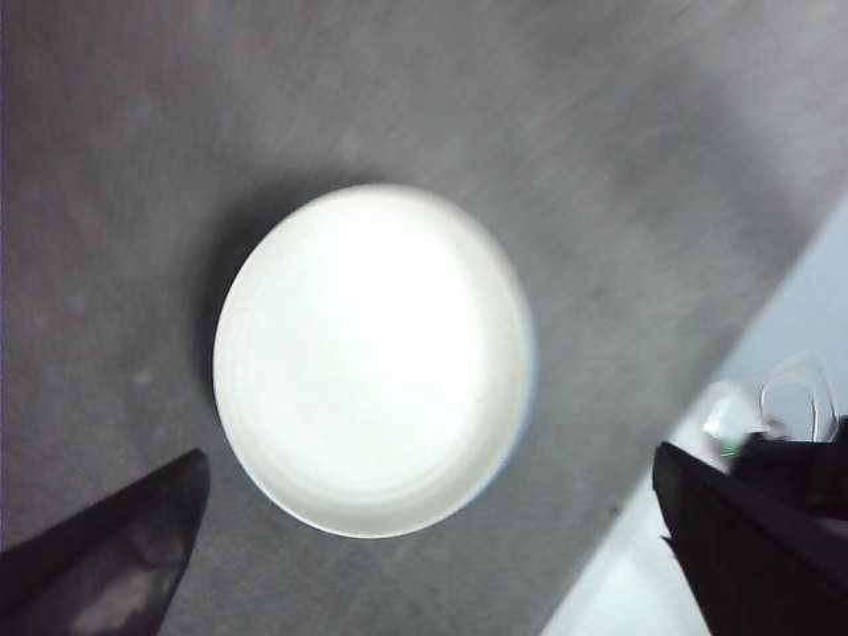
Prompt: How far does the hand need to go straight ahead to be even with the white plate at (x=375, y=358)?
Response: In the pointing direction, the distance still to close between the jaws and the white plate at (x=375, y=358) is 9.3 inches.

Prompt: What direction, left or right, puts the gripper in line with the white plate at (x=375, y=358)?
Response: With respect to the fingers, the white plate at (x=375, y=358) is located on the left.

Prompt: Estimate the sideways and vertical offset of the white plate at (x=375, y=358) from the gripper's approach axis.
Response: The alignment correction needed for the white plate at (x=375, y=358) in the tool frame is 1.5 inches to the left and 3.3 inches down.

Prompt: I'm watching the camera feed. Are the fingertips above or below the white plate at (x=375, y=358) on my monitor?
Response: In the picture, the fingertips are below the white plate at (x=375, y=358).

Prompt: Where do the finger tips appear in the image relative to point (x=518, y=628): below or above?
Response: The finger tips appear above point (x=518, y=628) in the image.

